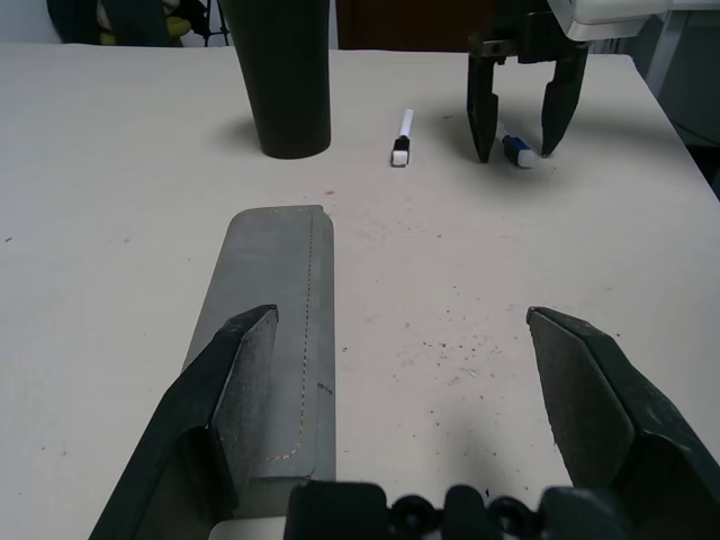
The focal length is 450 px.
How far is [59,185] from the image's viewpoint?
337mm

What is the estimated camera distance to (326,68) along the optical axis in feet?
1.086

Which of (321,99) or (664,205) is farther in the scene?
(321,99)

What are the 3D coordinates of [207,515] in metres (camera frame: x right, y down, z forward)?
(-0.029, 0.044, 0.080)

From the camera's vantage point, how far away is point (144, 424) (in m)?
0.169

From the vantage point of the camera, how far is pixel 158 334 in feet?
0.678

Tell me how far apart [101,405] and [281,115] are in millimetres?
234

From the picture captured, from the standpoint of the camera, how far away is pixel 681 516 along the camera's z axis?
0.066m

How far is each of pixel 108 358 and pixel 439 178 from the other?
23.3 centimetres

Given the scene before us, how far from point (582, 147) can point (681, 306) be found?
180mm

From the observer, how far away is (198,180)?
0.331 meters

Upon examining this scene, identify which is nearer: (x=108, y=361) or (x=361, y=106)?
(x=108, y=361)

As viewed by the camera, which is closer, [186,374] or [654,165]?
[186,374]

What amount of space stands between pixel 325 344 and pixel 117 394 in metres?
0.091

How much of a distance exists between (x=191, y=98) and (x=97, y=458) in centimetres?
43.7

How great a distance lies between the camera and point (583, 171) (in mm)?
313

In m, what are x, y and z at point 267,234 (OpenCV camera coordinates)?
(-0.048, -0.020, 0.220)

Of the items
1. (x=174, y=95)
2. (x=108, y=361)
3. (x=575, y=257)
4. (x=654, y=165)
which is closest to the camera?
(x=108, y=361)

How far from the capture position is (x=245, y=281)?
19.3 cm

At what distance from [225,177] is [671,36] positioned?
1264mm

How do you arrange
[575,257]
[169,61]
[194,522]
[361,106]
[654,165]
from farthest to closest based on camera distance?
[169,61], [361,106], [654,165], [575,257], [194,522]

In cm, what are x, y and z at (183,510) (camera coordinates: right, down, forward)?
(-2.9, 3.9, 7.1)

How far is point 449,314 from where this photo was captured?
0.684ft
